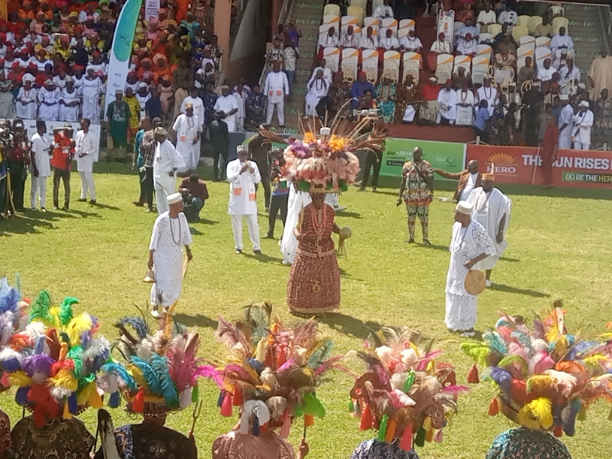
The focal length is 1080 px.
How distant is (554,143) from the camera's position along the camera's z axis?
21.5m

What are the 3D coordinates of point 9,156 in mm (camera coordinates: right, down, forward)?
(-4529, -1114, 16507)

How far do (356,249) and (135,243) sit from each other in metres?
3.18

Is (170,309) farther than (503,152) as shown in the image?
No

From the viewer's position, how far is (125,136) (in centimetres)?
2227

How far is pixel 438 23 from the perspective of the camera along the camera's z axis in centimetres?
2569

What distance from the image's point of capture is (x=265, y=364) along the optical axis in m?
5.57

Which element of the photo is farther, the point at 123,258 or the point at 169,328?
the point at 123,258

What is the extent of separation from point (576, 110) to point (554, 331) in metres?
18.0

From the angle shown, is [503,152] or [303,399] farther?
[503,152]

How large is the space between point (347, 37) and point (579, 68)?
219 inches

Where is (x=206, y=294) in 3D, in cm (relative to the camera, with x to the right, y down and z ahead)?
(-118, 78, 1282)

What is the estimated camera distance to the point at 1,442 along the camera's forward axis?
5.63 meters

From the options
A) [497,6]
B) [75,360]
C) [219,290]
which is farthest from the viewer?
[497,6]

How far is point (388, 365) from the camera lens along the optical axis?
5.66 metres

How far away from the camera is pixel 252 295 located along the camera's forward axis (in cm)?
1288

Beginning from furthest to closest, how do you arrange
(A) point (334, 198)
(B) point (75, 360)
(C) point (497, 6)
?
(C) point (497, 6) → (A) point (334, 198) → (B) point (75, 360)

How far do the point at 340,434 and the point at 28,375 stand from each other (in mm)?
3450

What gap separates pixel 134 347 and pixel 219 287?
7513mm

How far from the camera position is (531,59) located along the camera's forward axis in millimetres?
24926

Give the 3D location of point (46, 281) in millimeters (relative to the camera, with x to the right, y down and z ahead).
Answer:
(-3180, 635, 13244)

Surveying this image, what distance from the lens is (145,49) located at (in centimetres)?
2472

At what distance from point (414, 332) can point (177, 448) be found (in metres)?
1.45
